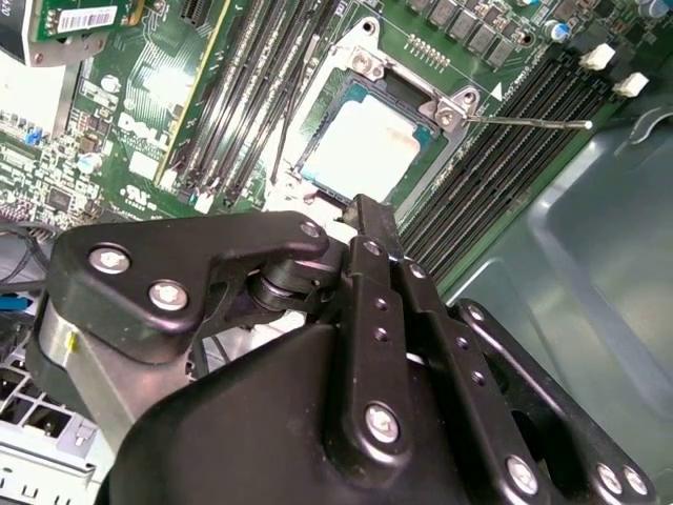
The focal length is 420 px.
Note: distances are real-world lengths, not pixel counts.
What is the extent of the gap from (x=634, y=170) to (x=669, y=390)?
0.095m

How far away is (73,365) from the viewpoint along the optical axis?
0.071 m

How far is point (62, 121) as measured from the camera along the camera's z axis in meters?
0.204

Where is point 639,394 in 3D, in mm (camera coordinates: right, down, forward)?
(96, 46, 130)

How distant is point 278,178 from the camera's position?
0.216 metres

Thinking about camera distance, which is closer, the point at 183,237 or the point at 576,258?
the point at 183,237

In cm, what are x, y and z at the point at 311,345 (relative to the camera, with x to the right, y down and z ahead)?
(-0.5, 1.9, 8.1)

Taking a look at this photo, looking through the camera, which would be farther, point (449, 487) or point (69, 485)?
point (69, 485)

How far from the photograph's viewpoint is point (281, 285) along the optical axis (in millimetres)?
109

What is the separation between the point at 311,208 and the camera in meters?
0.223

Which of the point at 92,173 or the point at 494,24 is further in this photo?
the point at 92,173

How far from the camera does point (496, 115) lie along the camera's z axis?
0.198m

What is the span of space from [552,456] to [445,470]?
0.037 m

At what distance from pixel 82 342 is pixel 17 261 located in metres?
0.242

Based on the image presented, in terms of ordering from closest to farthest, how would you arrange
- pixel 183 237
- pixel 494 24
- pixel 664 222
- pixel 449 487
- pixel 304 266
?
pixel 449 487 < pixel 183 237 < pixel 304 266 < pixel 664 222 < pixel 494 24

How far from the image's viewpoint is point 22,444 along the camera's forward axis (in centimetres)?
22.5

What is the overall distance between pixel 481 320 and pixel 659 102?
0.466ft

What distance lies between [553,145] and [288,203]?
13.6 cm

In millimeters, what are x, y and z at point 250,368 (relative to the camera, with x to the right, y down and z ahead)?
(-14, 20, 69)

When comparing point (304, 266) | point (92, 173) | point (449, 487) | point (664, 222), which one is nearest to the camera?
point (449, 487)

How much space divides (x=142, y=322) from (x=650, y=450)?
141 mm

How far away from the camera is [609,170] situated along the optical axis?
7.40 inches

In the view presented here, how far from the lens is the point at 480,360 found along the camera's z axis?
0.300 feet
